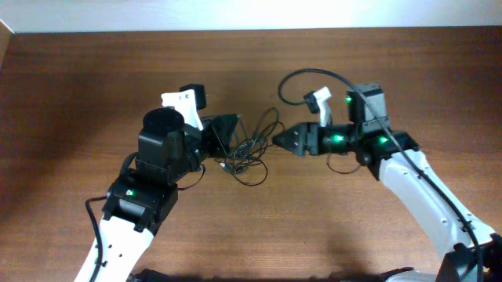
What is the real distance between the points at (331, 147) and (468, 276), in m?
0.328
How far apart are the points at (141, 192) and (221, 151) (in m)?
0.158
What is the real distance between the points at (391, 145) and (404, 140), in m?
0.025
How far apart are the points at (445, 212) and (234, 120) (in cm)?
38.2
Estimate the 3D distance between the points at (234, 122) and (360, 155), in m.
0.236
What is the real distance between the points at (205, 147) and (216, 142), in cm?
1.9
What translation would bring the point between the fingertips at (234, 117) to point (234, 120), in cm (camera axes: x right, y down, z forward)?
0.2, 0.5, -0.6
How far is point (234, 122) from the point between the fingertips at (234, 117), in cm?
1.2
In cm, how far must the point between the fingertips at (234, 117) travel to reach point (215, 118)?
9.9
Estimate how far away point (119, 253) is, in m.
0.454
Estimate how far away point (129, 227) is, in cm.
46.8
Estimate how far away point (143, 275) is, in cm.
69.5
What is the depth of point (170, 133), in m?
0.491
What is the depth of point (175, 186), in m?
0.521
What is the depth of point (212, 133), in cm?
59.2
